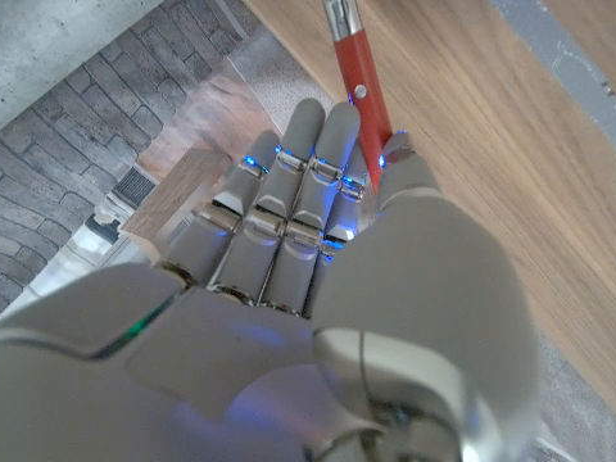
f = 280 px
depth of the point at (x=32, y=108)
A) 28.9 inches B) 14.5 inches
B)
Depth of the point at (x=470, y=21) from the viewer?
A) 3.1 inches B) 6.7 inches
B)
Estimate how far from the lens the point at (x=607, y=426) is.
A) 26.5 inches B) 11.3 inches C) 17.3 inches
C)
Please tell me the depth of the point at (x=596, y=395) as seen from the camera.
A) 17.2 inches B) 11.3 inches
A)
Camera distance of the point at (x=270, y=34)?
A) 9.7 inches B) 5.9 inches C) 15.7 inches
C)
